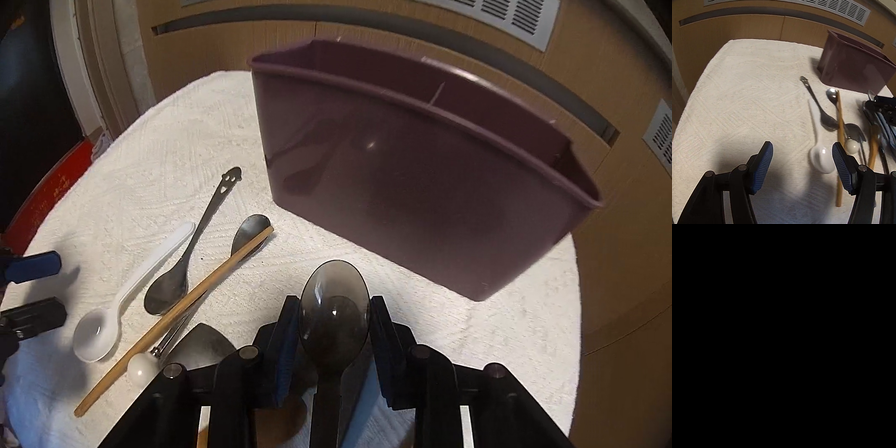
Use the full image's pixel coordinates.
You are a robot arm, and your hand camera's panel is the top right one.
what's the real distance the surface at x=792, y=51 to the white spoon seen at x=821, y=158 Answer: 11.9 inches
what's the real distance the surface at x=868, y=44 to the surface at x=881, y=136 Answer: 16.0 inches
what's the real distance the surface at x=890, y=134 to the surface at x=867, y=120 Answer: 2.5 inches
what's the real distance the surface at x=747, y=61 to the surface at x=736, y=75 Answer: 2.3 inches
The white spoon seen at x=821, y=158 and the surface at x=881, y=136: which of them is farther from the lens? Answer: the surface at x=881, y=136
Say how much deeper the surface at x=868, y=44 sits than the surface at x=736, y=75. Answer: 5.0 inches
